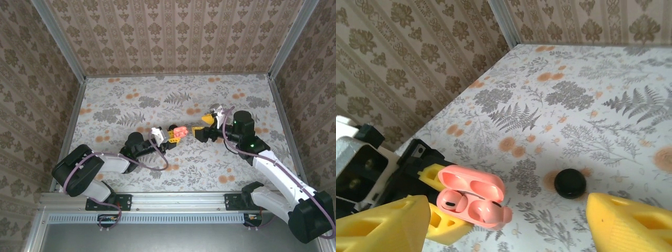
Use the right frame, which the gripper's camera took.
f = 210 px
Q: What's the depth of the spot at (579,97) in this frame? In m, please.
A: roughly 0.460 m
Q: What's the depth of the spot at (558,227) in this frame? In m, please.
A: roughly 0.296 m
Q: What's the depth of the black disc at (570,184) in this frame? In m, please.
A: roughly 0.312 m
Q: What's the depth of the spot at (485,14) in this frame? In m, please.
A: roughly 0.782 m
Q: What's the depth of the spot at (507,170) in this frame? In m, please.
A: roughly 0.409 m
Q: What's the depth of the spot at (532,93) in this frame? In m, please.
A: roughly 0.549 m
